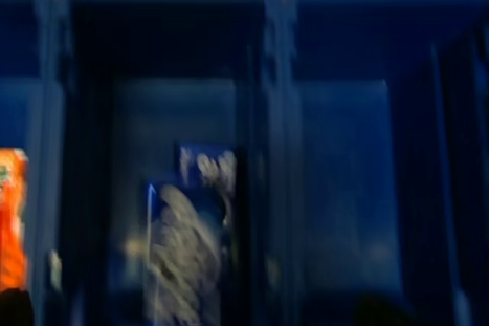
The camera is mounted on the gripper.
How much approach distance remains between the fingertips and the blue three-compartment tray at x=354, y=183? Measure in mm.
122 millimeters or so.
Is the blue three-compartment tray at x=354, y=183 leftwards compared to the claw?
No
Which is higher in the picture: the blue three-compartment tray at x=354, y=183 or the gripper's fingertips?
In the picture, the blue three-compartment tray at x=354, y=183 appears higher than the gripper's fingertips.
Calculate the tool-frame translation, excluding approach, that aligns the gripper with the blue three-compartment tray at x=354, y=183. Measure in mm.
It's 99 millimeters to the right and 28 millimeters down in the gripper's frame.
